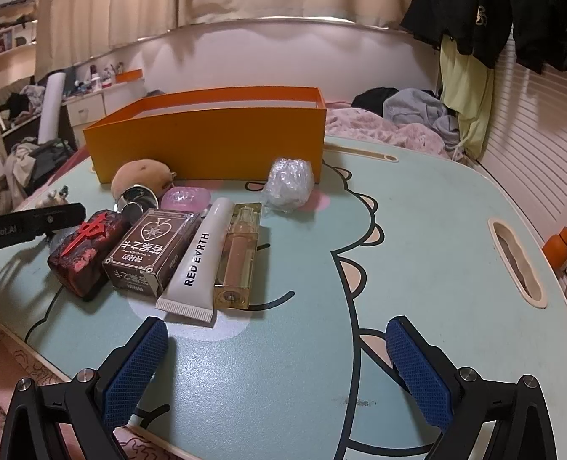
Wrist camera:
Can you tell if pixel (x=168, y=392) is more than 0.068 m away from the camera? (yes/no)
yes
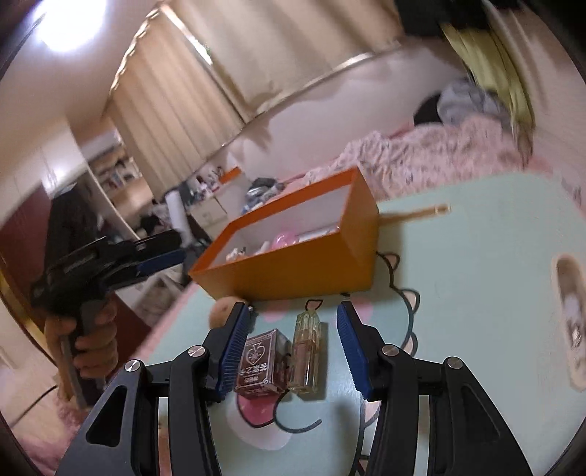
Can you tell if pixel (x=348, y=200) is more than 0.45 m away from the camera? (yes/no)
no
